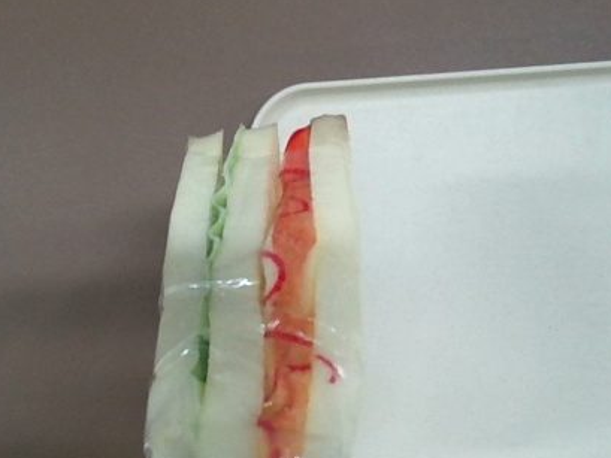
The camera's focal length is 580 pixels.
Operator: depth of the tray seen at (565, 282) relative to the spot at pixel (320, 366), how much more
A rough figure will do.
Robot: Depth difference is 0.21 m.
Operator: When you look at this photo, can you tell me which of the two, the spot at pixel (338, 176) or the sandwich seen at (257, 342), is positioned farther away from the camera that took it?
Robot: It would be the spot at pixel (338, 176).
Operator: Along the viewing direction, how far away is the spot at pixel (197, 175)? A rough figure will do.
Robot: Somewhere near 0.17 m.
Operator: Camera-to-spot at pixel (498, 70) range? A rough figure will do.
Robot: Approximately 0.32 m.
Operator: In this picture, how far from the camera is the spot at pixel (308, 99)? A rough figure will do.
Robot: Roughly 0.32 m from the viewpoint.
